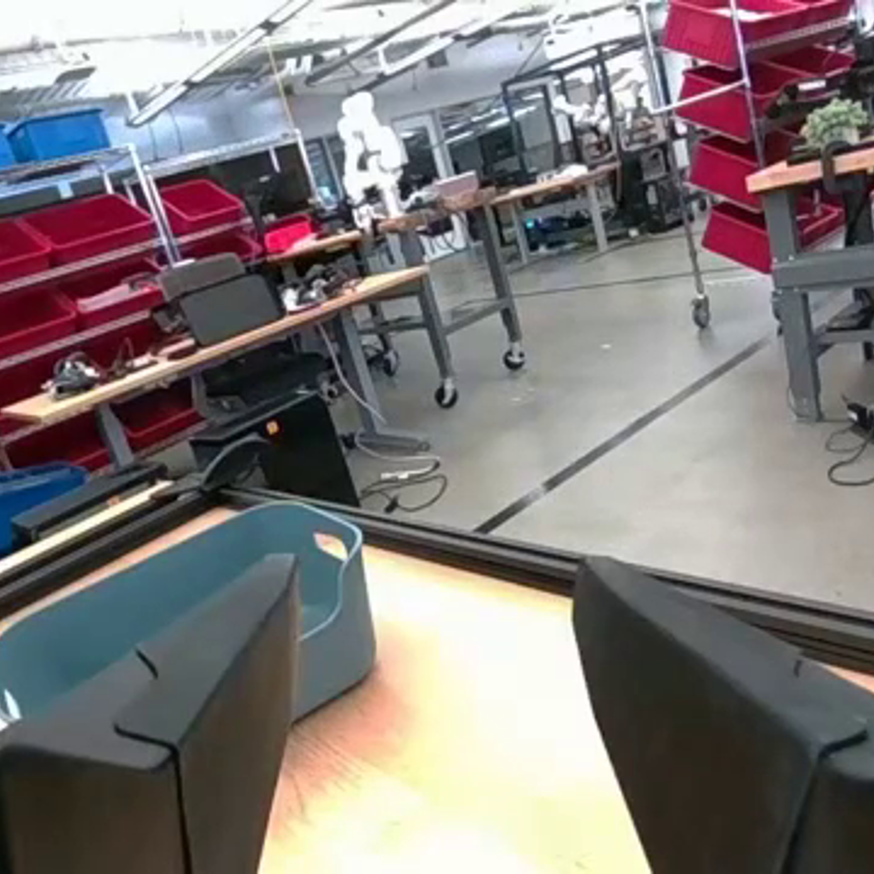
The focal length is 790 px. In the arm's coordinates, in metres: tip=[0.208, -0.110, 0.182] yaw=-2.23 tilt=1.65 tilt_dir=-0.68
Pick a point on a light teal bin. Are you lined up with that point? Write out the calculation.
Light teal bin: pixel (83, 632)
Going straight down, the gripper lands: below the picture
Error right in the picture ≈ -0.215 m
Error up in the picture ≈ 0.295 m
Picture right, in the arm's axes = (cos(yaw), sin(yaw)) = (cos(-2.23), sin(-2.23)) = (-0.612, -0.790)
Picture up, in the arm's axes = (-sin(yaw), cos(yaw)) = (0.790, -0.612)
Move = error right * picture right + error up * picture up = -0.215 * (-0.612, -0.790) + 0.295 * (0.790, -0.612) = (0.365, -0.011) m
New position = tip + move = (0.208, -0.110) + (0.365, -0.011) = (0.573, -0.121) m
Distance to move = sqrt(0.365^2 + (-0.011)^2) = 0.365 m
Lined up (within 0.02 m)? 0.365 >= 0.02, so no
